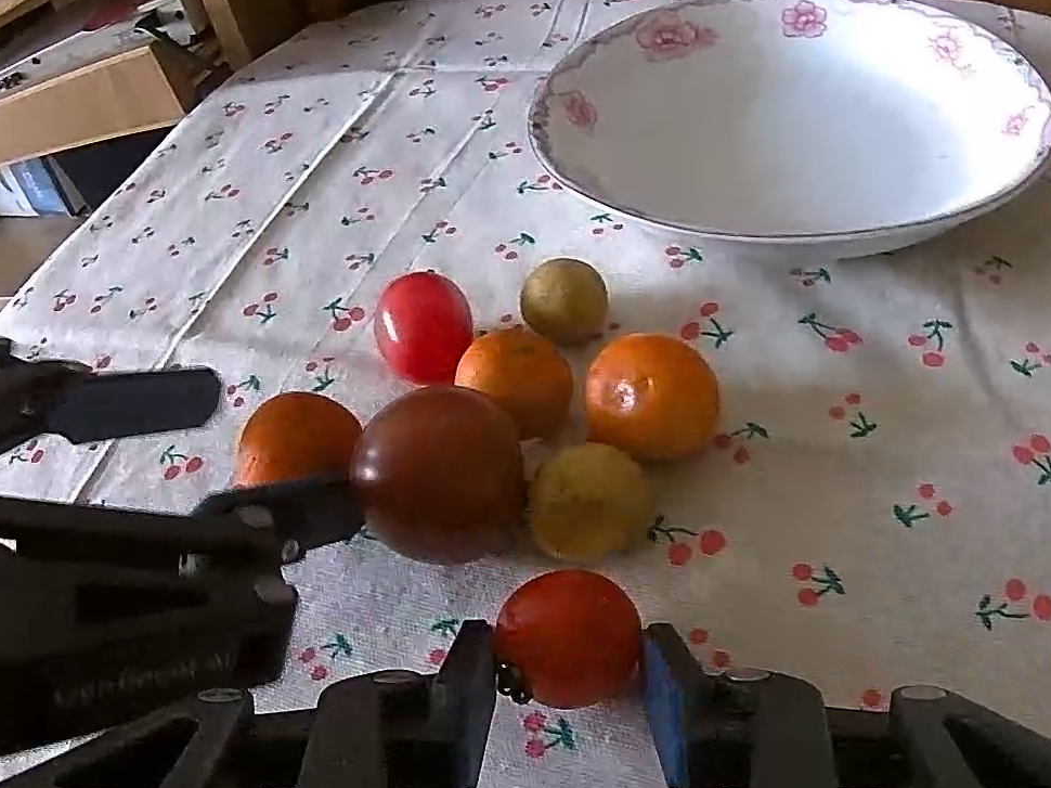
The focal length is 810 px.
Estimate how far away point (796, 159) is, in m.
0.262
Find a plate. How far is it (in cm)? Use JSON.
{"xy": [752, 115], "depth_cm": 28.3}
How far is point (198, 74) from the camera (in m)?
0.407
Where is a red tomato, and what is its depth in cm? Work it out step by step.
Pixel: (566, 629)
Edge pixels: (523, 586), (622, 690)
Apparent span = √((622 − 523)² + (690 − 586)²) = 144 px
True span ≈ 2.7 cm
Distance from the camera = focal length × true span / apparent span = 810 × 2.7 / 144 = 15.2 cm
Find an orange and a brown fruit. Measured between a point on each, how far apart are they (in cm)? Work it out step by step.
Orange: at (650, 384), depth ≈ 18.7 cm
Brown fruit: at (439, 477), depth ≈ 17.4 cm
Gap in the image plane ≈ 5.2 cm
Depth gap = 18.7 − 17.4 = 1.3 cm
Distance = √(gap in the image plane² + depth gap²) = √(5.2² + 1.3²) = 5.4 cm
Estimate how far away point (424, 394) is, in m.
0.183
